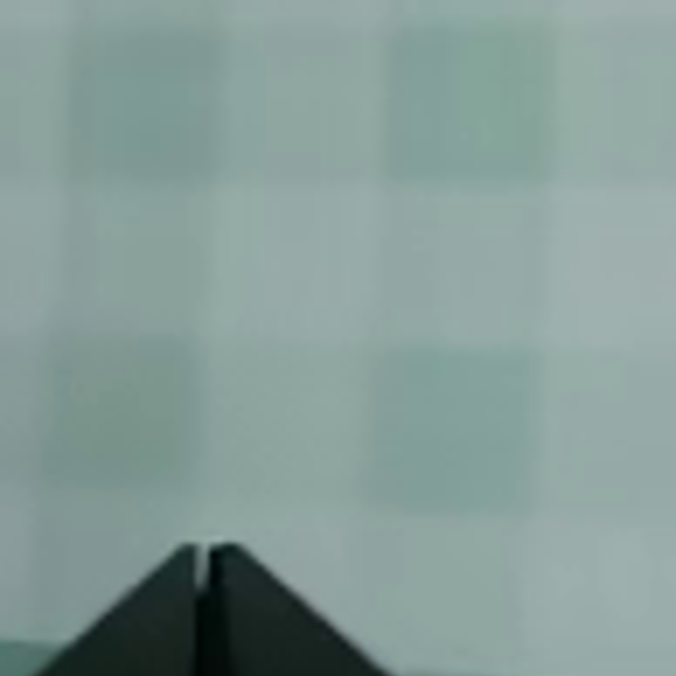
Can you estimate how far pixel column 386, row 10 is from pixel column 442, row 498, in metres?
0.115

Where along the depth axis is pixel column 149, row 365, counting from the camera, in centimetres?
38.3

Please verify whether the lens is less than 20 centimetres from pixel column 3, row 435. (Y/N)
N

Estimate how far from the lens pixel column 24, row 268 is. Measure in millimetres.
388

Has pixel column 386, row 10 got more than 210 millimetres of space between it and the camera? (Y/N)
Y

